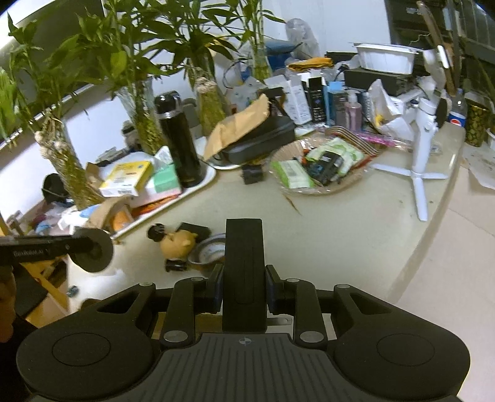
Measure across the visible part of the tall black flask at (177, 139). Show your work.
Actual size ≈ 5.8 cm
Endpoints: (167, 143), (191, 135)
Size in the image = √((191 − 167)² + (143 − 135)²) = 25 px
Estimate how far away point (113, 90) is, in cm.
47.2
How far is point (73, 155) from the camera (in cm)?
49.0
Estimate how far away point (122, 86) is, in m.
0.47
